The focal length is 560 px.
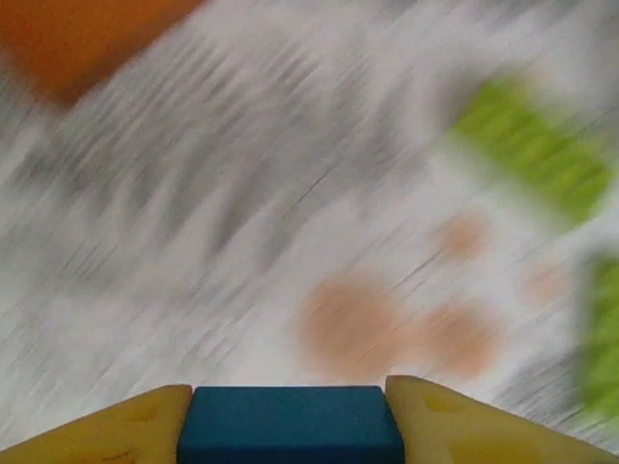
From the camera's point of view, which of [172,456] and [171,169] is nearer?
[172,456]

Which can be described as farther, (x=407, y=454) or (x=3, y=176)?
(x=3, y=176)

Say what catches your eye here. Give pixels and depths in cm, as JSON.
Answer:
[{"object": "blue lego", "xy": [291, 456], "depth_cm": 7.2}]

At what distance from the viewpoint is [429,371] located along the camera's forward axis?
0.21 meters

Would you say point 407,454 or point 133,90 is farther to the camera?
point 133,90

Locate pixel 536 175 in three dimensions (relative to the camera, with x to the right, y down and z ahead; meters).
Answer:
(0.090, -0.023, 0.225)

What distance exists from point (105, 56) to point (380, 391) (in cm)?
16.8

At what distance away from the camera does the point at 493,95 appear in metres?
0.24

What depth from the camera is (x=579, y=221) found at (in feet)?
0.76

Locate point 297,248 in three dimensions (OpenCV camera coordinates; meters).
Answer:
(-0.005, 0.006, 0.211)

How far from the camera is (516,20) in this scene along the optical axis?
0.815 ft

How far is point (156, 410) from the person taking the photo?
0.08 metres

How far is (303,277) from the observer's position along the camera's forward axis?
209 millimetres

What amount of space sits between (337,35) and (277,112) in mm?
45

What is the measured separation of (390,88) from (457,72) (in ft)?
0.10

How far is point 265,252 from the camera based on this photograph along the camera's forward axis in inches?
8.21

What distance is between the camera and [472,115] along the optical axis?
233mm

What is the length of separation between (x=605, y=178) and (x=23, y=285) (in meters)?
0.23
